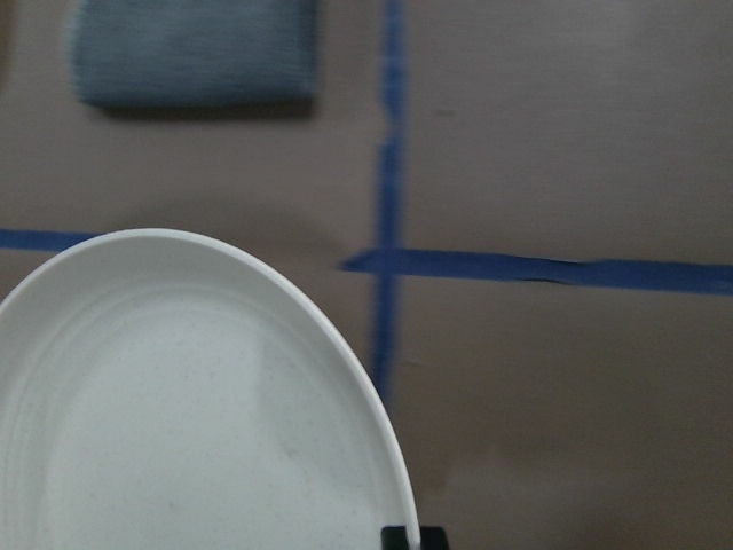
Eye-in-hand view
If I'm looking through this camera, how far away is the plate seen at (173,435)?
The camera is 21.1 cm from the plate seen at (173,435).
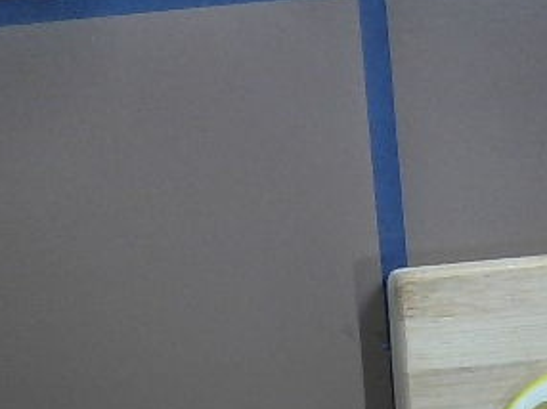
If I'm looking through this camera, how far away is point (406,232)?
The camera is 33.7 cm from point (406,232).
